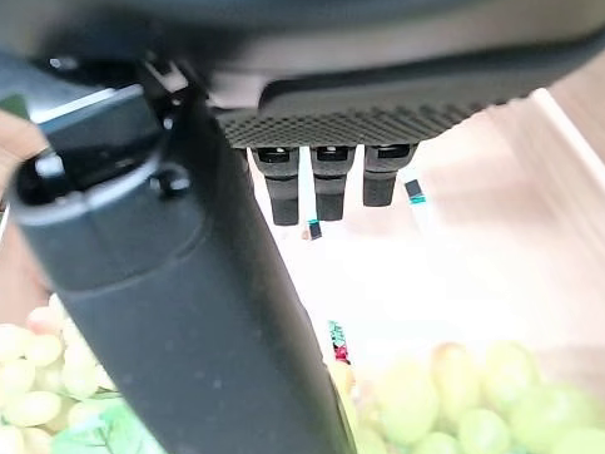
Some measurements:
From the camera's viewpoint, is the surface at 232,292 closer in than the surface at 589,442? Return a boolean. true
How big is the depth gap between the surface at 336,450 and the surface at 60,181 in centimeters? approx. 3.8 cm
Compute the depth of the surface at 510,89 in camera coordinates. Measure in centimeters. approx. 5.9 cm
camera to the surface at 125,270 longer than camera to the surface at 506,410? Return a boolean. false
how far apart the surface at 589,442 and the surface at 60,181
Measure in centimeters. approx. 15.5 cm
Compute the norm of the vector from the surface at 125,270 to the surface at 510,89. Measure in centimeters. approx. 6.3 cm
Roughly how far is the surface at 336,450 from the surface at 506,410 in the actual scene in centimeters? approx. 8.2 cm
